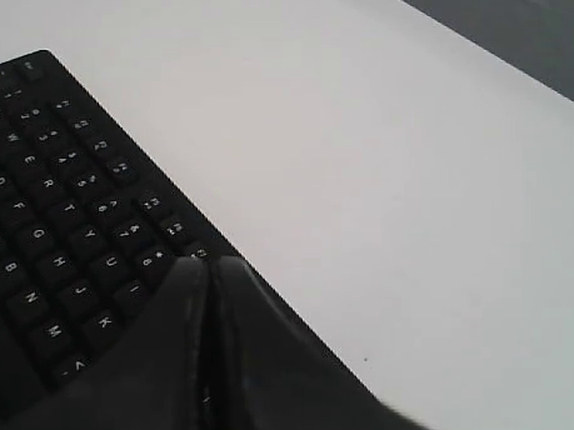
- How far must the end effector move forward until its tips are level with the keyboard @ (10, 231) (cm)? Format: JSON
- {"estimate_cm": 16.3}
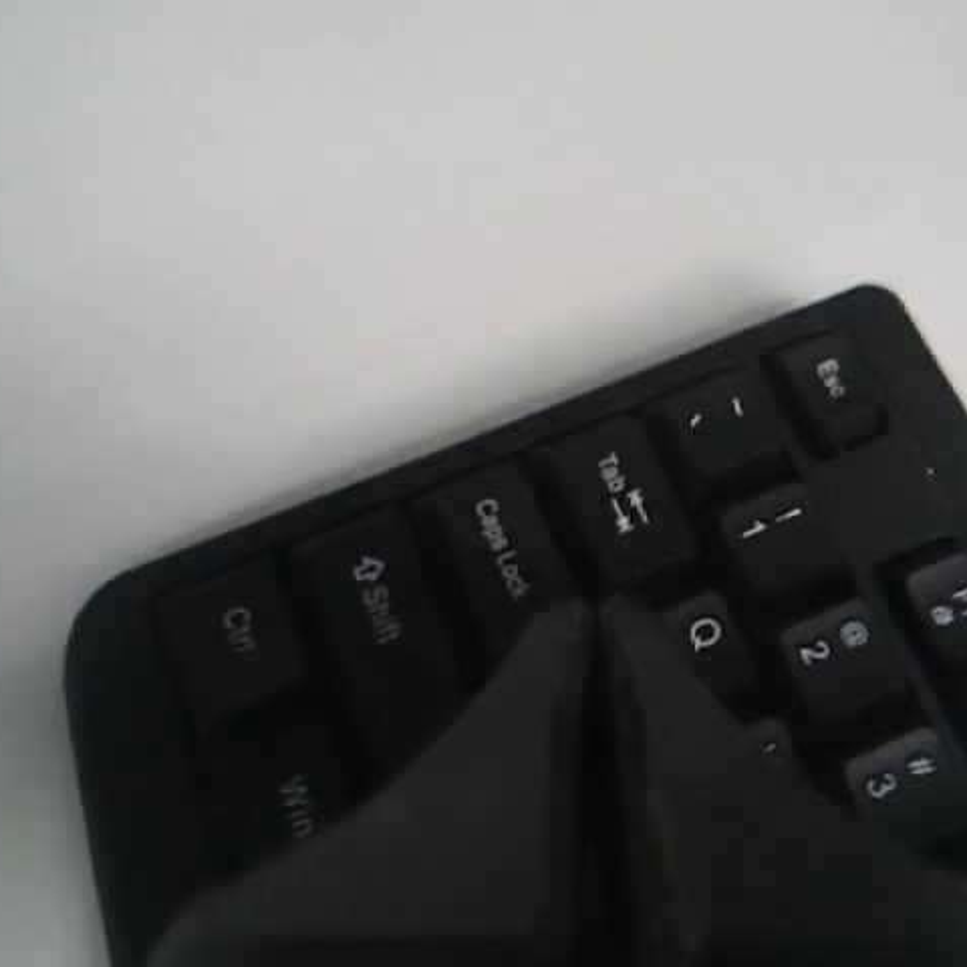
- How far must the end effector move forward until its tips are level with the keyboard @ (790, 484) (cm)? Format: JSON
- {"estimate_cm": 3.7}
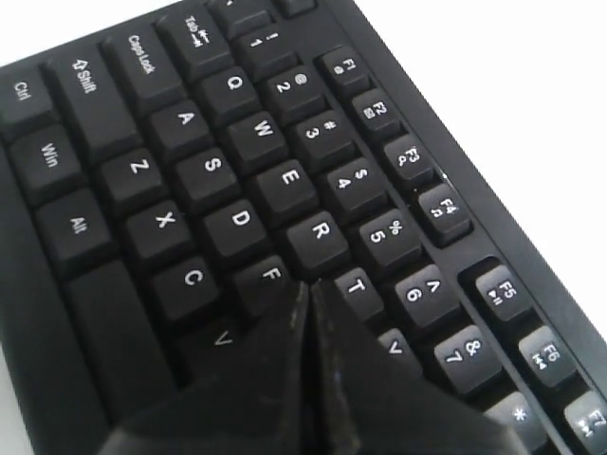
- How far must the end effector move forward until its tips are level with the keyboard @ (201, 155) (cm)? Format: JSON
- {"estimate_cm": 3.7}
